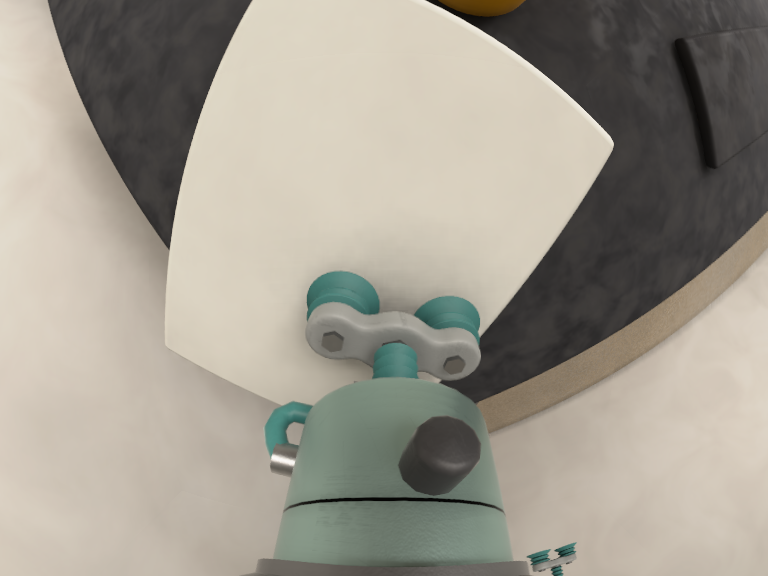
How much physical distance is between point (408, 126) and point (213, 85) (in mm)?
80

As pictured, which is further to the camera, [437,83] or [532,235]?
[532,235]

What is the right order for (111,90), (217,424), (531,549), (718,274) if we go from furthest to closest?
(718,274)
(531,549)
(217,424)
(111,90)

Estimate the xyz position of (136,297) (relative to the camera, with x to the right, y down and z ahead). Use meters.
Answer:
(-0.764, 0.029, 0.704)

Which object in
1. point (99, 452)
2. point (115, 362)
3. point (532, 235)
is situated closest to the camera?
point (532, 235)

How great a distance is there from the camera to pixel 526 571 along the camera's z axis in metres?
0.03

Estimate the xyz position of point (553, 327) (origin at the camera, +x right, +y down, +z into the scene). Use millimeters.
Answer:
(221, 51, 345)

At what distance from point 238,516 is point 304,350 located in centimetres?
91.7

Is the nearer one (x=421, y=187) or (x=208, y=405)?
(x=421, y=187)

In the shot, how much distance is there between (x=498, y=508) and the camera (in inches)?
1.78

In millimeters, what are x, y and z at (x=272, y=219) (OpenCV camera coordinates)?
(-45, -28, 113)

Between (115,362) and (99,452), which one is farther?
(115,362)

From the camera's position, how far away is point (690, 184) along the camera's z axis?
0.23 meters

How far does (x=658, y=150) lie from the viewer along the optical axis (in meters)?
0.22

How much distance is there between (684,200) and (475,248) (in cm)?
40.3

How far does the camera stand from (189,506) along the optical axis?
1.756 ft

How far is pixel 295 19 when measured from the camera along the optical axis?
0.07 meters

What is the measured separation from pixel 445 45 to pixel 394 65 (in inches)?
0.78

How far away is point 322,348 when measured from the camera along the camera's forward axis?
0.11 m

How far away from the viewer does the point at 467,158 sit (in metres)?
0.10

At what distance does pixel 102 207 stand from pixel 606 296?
4.278 ft

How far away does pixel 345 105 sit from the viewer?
0.300 feet

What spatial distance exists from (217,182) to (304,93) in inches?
1.99
